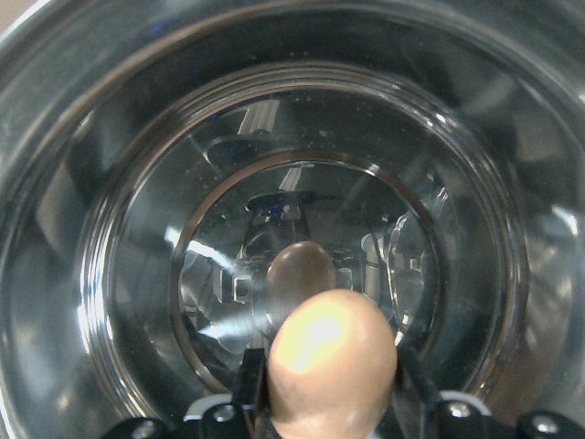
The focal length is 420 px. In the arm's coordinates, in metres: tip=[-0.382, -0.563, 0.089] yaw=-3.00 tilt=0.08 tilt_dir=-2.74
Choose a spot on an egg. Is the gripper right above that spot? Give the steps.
Egg: pixel (332, 357)
Spot straight below the gripper: (327, 372)
Gap right in the picture ≈ -0.002 m
Gap up in the picture ≈ 0.019 m
Picture right, in the arm's axes = (cos(yaw), sin(yaw)) = (cos(-3.00), sin(-3.00)) = (-0.990, -0.141)
Picture up, in the arm's axes = (-sin(yaw), cos(yaw)) = (0.141, -0.990)
Move = gap right × picture right + gap up × picture up = -0.002 × (-0.990, -0.141) + 0.019 × (0.141, -0.990) = (0.005, -0.019) m
Target = tip + move = (-0.382, -0.563) + (0.005, -0.019) = (-0.377, -0.582) m
Length of the move = √(0.005² + (-0.019)²) = 0.01965 m
Lined up (within 0.02 m)? 0.01965 < 0.02, so yes
